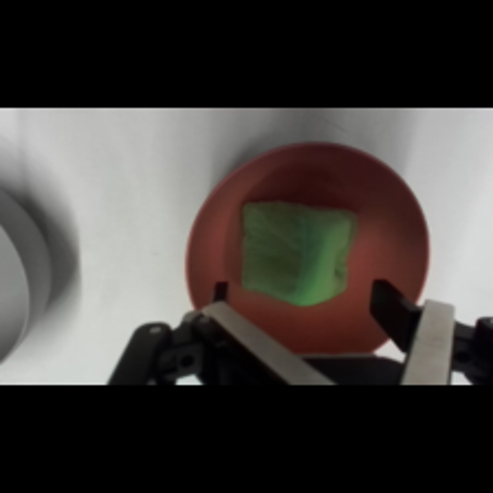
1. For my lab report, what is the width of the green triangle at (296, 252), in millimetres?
roughly 91 mm
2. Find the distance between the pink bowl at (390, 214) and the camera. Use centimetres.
The pink bowl at (390, 214) sits about 20.4 cm away.
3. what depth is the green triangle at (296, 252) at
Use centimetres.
21.1 cm from the camera.
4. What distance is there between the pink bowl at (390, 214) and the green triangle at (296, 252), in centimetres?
Around 7.7 cm.
